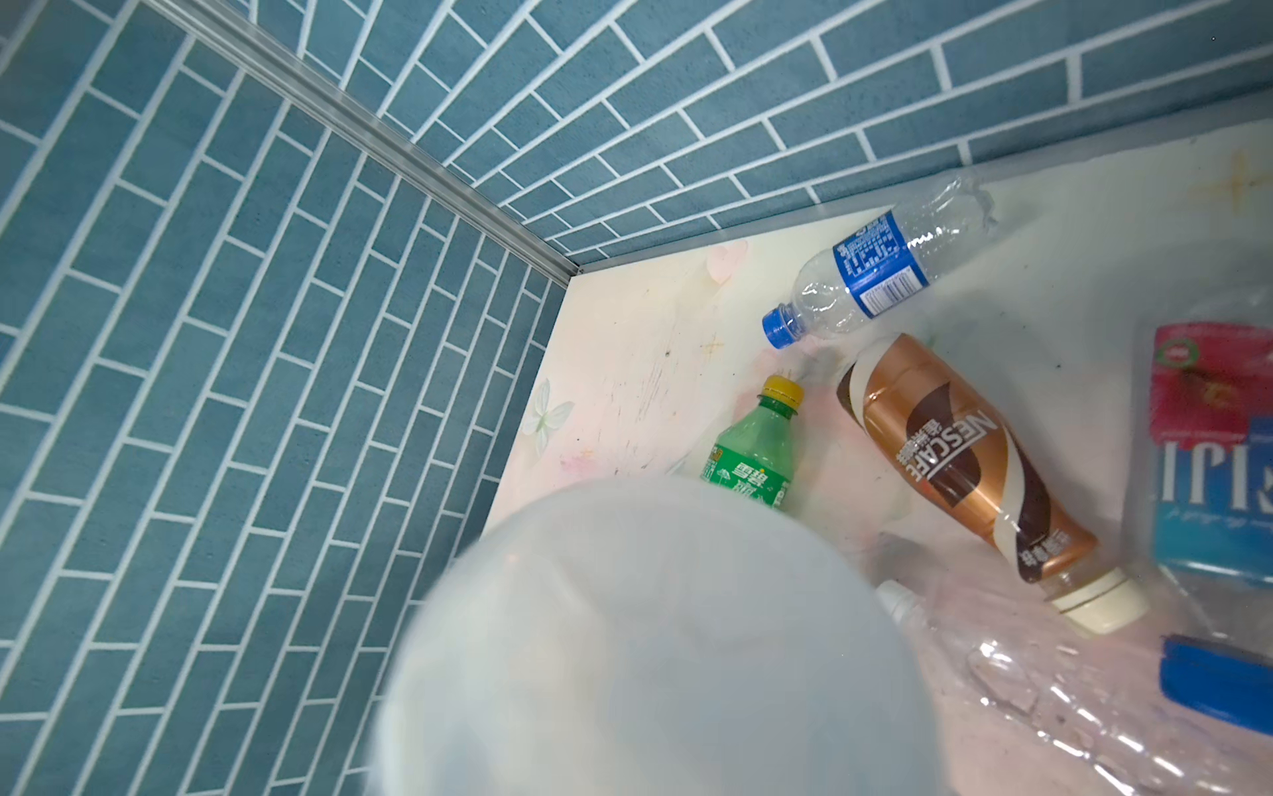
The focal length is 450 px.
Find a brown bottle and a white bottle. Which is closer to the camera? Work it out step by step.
Brown bottle: pixel (943, 438), depth ≈ 23.8 cm
White bottle: pixel (925, 236), depth ≈ 28.5 cm
Depths: 23.8 < 28.5
Closer to the camera: brown bottle
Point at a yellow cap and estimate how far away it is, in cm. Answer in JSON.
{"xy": [784, 391], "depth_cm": 33.7}
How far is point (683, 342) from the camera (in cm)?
48.6
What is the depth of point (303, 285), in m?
0.54
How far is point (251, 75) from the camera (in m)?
0.49
